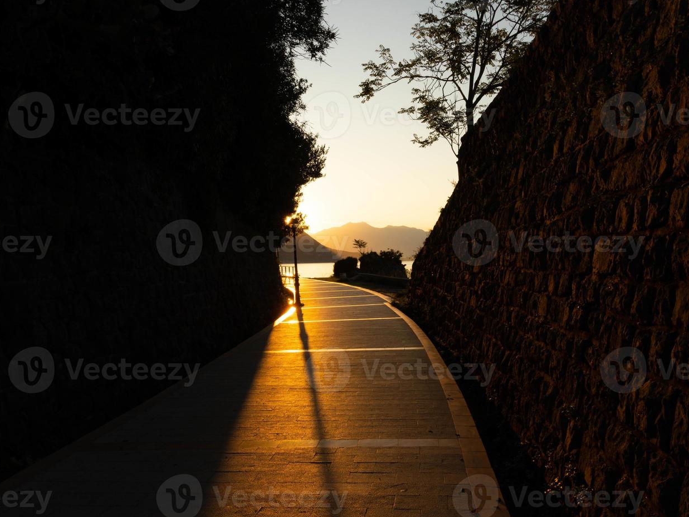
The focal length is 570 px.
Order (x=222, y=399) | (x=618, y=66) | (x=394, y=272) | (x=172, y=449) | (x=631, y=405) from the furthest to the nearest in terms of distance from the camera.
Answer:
(x=394, y=272), (x=222, y=399), (x=172, y=449), (x=618, y=66), (x=631, y=405)

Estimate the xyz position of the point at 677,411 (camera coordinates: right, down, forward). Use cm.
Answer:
(162, 75, 270)

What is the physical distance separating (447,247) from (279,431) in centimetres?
774

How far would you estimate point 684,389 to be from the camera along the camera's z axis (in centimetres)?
269

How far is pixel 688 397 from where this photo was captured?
263cm

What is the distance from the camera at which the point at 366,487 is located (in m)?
4.55

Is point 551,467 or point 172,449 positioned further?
point 172,449

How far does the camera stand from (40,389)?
5.79 m

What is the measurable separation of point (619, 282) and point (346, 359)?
7248mm

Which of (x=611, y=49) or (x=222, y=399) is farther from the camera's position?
(x=222, y=399)

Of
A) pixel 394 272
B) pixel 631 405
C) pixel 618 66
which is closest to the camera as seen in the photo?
pixel 631 405

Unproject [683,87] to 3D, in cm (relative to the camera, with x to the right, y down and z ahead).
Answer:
(183, -92, 298)

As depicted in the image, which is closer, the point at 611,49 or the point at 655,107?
the point at 655,107

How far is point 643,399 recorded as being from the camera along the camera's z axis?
9.94ft

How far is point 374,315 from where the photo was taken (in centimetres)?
1771

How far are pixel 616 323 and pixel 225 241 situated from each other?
37.8ft

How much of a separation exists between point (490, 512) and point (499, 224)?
4343 mm

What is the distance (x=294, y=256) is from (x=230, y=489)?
72.9 ft

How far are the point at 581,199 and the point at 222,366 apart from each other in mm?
7516

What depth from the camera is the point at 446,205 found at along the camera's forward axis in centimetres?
1362

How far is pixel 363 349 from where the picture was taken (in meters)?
11.4

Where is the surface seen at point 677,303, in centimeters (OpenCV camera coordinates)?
(171, 23, 285)

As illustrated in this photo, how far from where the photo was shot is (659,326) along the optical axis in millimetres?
3012
